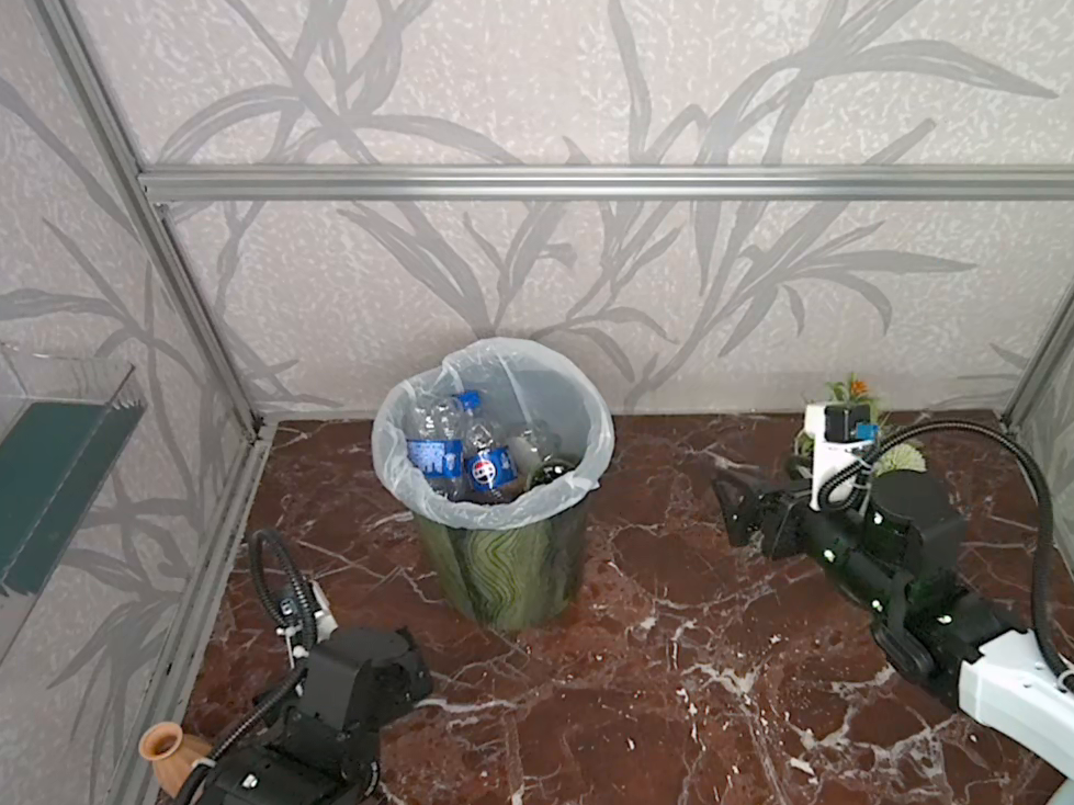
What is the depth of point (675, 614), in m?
1.015
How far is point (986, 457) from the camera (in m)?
1.188
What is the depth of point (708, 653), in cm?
98.2
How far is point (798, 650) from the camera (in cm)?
98.7
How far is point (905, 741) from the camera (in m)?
0.911
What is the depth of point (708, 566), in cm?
106.3
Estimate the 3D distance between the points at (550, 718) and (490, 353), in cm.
42.5
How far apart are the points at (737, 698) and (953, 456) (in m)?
0.525
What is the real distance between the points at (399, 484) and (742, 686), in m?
0.462
